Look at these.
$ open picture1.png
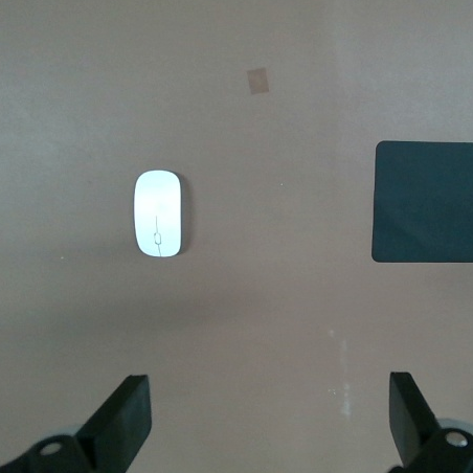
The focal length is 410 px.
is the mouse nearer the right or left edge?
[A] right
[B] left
B
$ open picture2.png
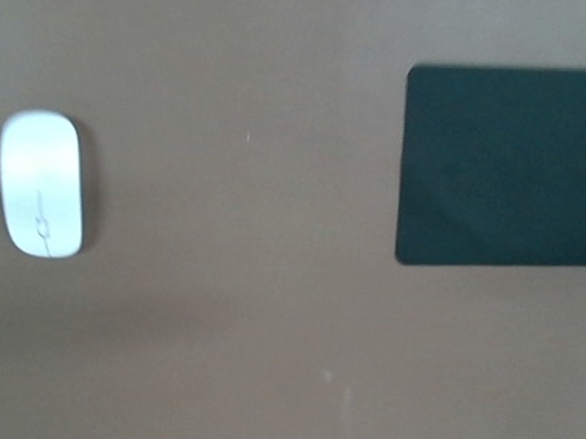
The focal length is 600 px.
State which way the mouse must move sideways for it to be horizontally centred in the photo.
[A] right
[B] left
A
